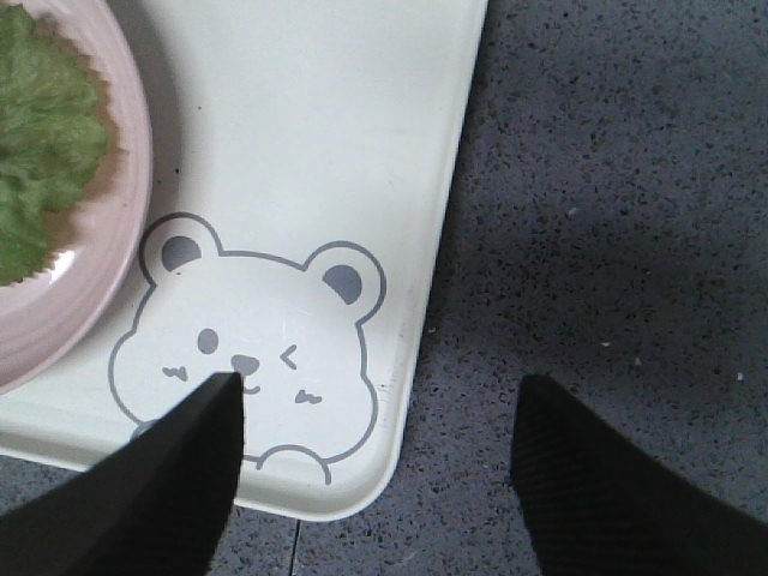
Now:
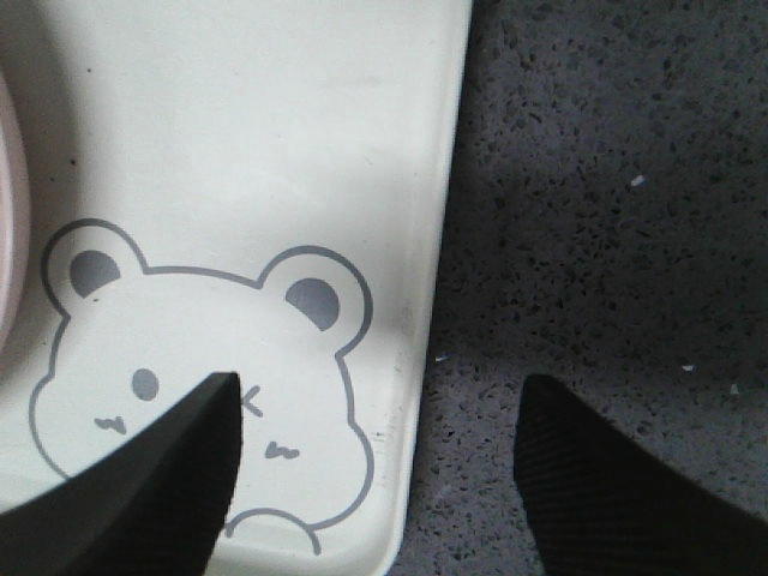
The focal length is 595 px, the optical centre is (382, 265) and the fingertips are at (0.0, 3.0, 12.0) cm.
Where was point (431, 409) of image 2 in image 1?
[423, 370]
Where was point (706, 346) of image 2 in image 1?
[617, 328]
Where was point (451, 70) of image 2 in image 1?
[453, 126]
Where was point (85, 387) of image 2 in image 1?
[159, 341]
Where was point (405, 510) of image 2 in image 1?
[398, 450]
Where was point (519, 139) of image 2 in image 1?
[494, 178]
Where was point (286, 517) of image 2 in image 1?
[306, 452]
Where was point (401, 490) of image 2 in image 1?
[397, 432]
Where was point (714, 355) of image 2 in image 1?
[624, 335]
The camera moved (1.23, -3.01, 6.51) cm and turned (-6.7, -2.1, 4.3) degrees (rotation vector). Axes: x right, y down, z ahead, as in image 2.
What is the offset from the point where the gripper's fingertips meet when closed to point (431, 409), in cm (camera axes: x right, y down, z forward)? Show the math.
Match in image 1: (423, 370)
Lens distortion: small
Corrected for the turn = (423, 370) rotated by (6.7, 2.1, -4.3) degrees = (449, 296)
Disparity in y = 296 - 409 = -113 px
Pixels from centre = 296 - 265 = 31 px
Depth = (focal length * move down - pixels from centre * move ahead) / disparity = (595 * (-3.01) - 31 * 6.51) / (-113) = (-1790.95 - 201.81) / (-113) = -1992.76 / (-113) = 17.6 cm
Right of the camera = (x - centre x) * depth / focal length = (431 - 382) * 17.6 / 595 = 1.4 cm
Down from the camera = (y - centre y) * depth / focal length = (409 - 265) * 17.6 / 595 = 4.3 cm
From the fingertips = (right, down, depth) - fingertips = (1.4, 4.3, 17.6) - (0.0, 3.0, 12.0) = (1.4, 1.3, 5.6) cm
If I closed now, would that point be between the fingertips? no
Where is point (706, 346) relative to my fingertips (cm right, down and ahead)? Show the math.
Match in image 1: (617, 328)
Lens distortion: small
Corrected for the turn = (617, 328) rotated by (6.7, 2.1, -4.3) degrees = (643, 240)
Disparity in y = 240 - 346 = -106 px
Pixels from centre = 240 - 265 = -25 px
Depth = (focal length * move down - pixels from centre * move ahead) / disparity = (595 * (-3.01) - (-25) * 6.51) / (-106) = (-1790.95 - (-162.75)) / (-106) = -1628.2 / (-106) = 15.4 cm
Right of the camera = (x - centre x) * depth / focal length = (706 - 382) * 15.4 / 595 = 8.4 cm
Down from the camera = (y - centre y) * depth / focal length = (346 - 265) * 15.4 / 595 = 2.1 cm
From the fingertips = (right, down, depth) - fingertips = (8.4, 2.1, 15.4) - (0.0, 3.0, 12.0) = (8.4, -0.9, 3.4) cm
If I closed now, would that point be between the fingertips? no
